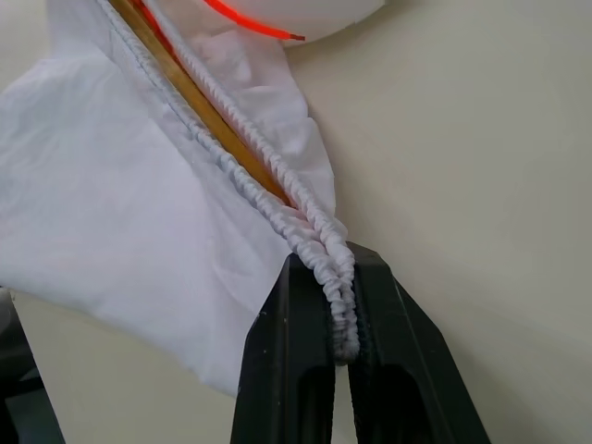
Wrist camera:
**How much farther from the viewer is pixel 349,161 than pixel 376,341? Give it in mm. Return JSON.**
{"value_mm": 89}

**For pixel 223,111 and pixel 322,326, which is farther from the camera? Return JSON.**
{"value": "pixel 223,111"}

**Tell me the distance from the viewpoint to pixel 23,162. Give it in mm. Return JSON.**
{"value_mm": 223}

**Distance from camera to pixel 117,318: does it exceed 70 millimetres? Return JSON.**
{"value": true}

**Depth reading at pixel 98,299? Give it in mm. Return JSON.**
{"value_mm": 168}

**Measure the straight-line distance from pixel 23,162 to pixel 349,161. Give it in mm. Return JSON.**
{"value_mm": 204}

